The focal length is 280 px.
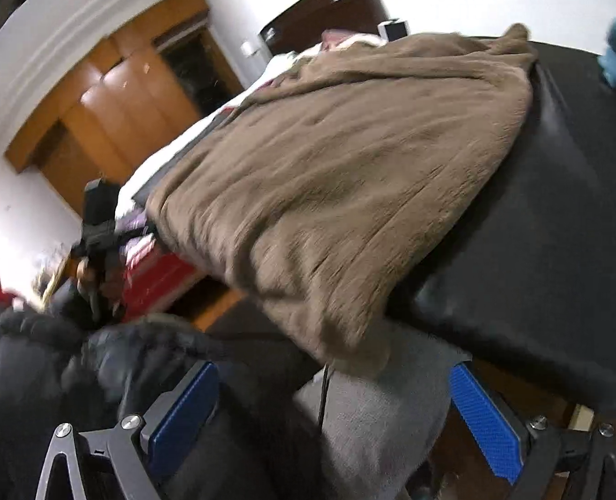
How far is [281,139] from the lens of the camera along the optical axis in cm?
24.1

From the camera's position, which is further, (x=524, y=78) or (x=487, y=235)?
(x=524, y=78)

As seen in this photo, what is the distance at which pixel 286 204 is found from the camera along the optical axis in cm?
15.2

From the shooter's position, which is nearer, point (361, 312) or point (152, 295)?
point (361, 312)

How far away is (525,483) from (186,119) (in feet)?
12.72

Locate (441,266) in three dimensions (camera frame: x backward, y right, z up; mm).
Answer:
(-97, 50, -6)

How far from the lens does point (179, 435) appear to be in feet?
0.23

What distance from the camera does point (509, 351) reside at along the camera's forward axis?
6.7 centimetres

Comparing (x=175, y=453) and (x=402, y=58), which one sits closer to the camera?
(x=175, y=453)

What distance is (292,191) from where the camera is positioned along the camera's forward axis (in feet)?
0.51

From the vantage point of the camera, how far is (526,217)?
89 mm

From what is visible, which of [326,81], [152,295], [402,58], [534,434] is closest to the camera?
[534,434]

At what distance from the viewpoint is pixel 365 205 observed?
12.6 cm

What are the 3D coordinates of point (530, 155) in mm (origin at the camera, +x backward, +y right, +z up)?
(-108, 115, 55)

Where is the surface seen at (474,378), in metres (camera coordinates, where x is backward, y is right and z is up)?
(-0.080, 0.059, -0.045)

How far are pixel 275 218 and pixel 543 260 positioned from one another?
12.7 cm

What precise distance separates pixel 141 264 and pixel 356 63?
122.6cm

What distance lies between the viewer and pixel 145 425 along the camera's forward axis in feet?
0.20

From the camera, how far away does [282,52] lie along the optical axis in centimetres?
210.7

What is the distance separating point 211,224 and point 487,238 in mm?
175

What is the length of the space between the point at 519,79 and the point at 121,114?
3.86 meters

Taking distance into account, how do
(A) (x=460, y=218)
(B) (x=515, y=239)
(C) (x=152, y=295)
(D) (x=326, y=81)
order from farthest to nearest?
(C) (x=152, y=295) > (D) (x=326, y=81) > (A) (x=460, y=218) > (B) (x=515, y=239)

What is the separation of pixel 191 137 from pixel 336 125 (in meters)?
1.80
